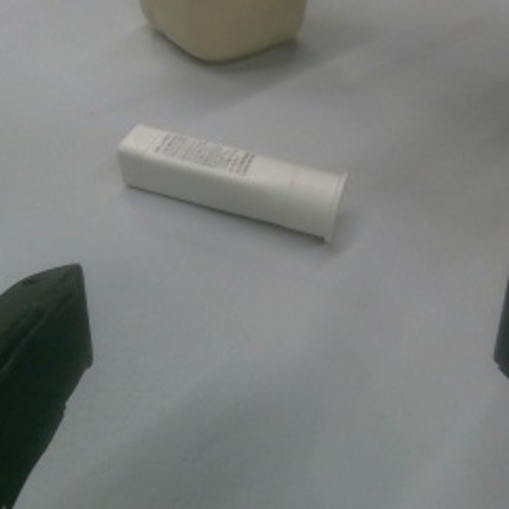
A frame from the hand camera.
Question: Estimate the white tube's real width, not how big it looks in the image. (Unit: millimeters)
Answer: Approximately 24 millimeters.

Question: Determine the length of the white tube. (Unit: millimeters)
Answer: Approximately 88 millimeters.

